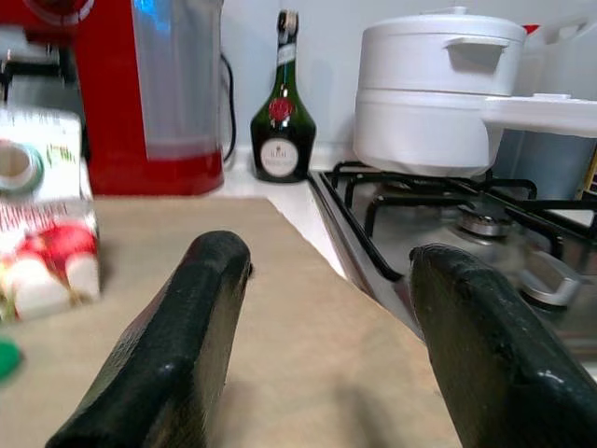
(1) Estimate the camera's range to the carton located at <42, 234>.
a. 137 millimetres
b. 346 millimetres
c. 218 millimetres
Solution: c. 218 millimetres
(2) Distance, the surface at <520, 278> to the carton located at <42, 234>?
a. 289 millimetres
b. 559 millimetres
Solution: a. 289 millimetres
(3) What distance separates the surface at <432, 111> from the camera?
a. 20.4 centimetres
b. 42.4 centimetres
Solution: b. 42.4 centimetres
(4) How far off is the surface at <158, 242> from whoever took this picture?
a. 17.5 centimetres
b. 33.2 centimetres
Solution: b. 33.2 centimetres
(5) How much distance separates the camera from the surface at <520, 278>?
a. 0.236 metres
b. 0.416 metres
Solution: a. 0.236 metres
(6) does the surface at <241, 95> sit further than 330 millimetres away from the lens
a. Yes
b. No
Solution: a. Yes
